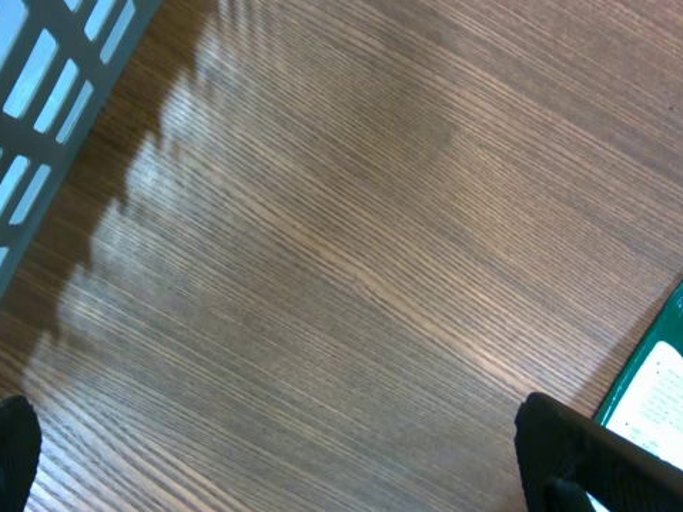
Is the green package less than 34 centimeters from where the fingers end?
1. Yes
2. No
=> 1.
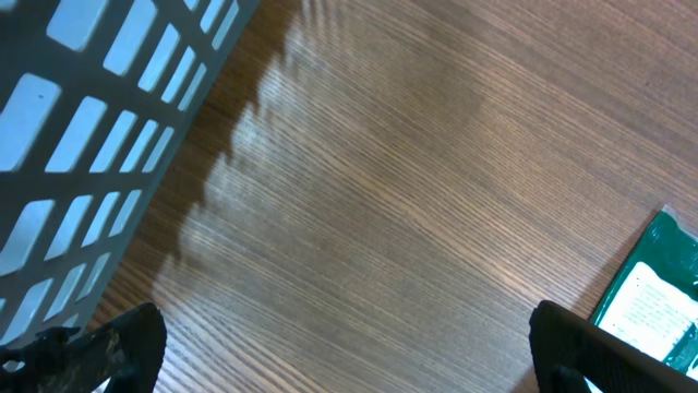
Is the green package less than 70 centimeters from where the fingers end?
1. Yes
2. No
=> 1.
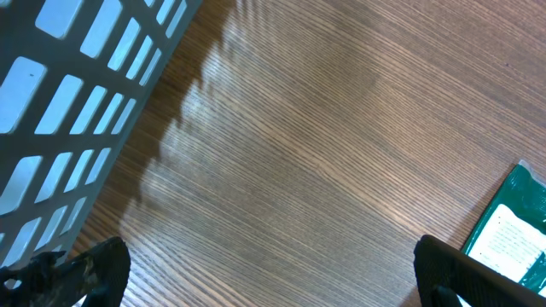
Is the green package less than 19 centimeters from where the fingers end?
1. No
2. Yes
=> 1.
